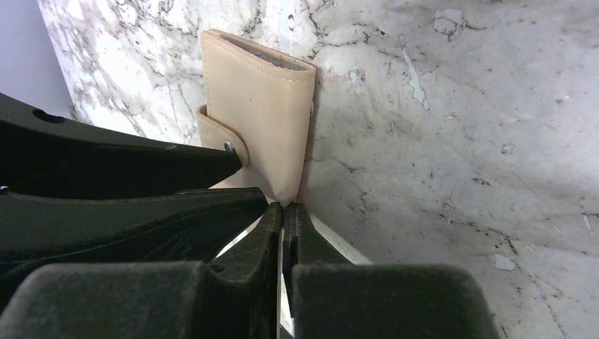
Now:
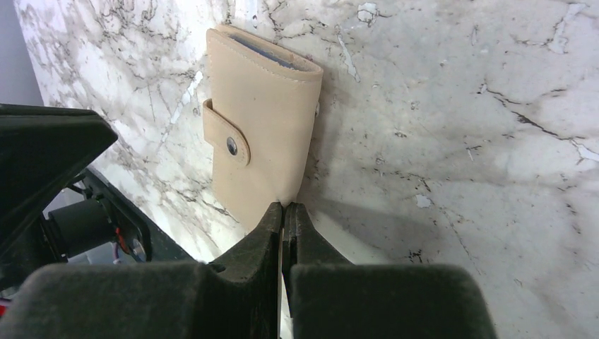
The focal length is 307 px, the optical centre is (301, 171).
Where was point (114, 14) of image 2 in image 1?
[129, 3]
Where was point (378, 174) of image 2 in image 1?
[444, 220]
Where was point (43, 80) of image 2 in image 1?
[66, 66]
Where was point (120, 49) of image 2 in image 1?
[138, 42]
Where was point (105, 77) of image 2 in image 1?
[124, 70]
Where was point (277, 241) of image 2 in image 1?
on the gripper
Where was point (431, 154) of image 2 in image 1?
[525, 211]
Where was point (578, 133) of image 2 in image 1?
out of view
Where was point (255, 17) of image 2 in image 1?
[291, 17]
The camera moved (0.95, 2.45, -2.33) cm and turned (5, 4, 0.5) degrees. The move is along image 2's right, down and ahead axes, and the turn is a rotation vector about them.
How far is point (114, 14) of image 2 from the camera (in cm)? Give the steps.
In image 1: (129, 3)
Lens distortion: small
With the camera's turn undone = (129, 3) rotated by (-5, -4, -0.5) degrees = (107, 32)
Shift in y = 32 - 14 = 18 px
Pixels from centre = 32 - 171 = -139 px
Depth = (focal length * move down - pixels from centre * move ahead) / shift = (307 * 2.45 - (-139) * (-2.33)) / 18 = (752.15 - 323.87) / 18 = 428.28 / 18 = 23.8 cm
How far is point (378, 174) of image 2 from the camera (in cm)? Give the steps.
In image 1: (444, 220)
Lens distortion: small
With the camera's turn undone = (444, 220) rotated by (-5, -4, -0.5) degrees = (421, 245)
Shift in y = 245 - 174 = 71 px
Pixels from centre = 245 - 171 = 74 px
Depth = (focal length * move down - pixels from centre * move ahead) / shift = (307 * 2.45 - 74 * (-2.33)) / 71 = (752.15 - (-172.42)) / 71 = 924.57 / 71 = 13.0 cm
